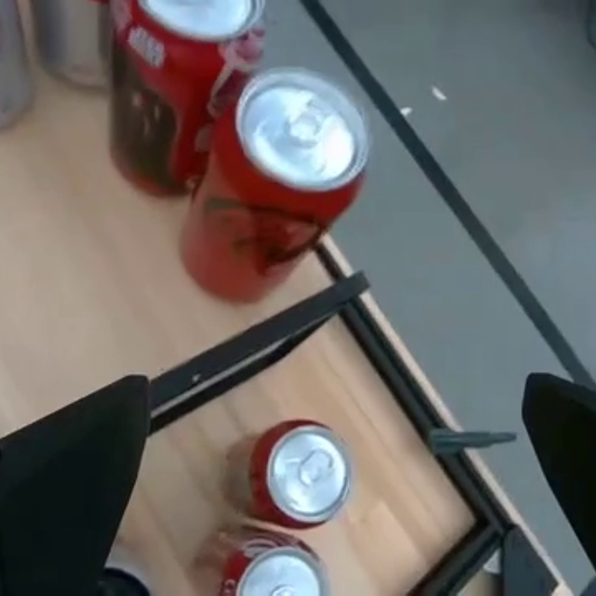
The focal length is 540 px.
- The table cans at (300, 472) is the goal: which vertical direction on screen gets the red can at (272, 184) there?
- Down
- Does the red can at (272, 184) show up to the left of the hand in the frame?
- Yes
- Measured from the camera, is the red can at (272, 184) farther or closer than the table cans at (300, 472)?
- Closer
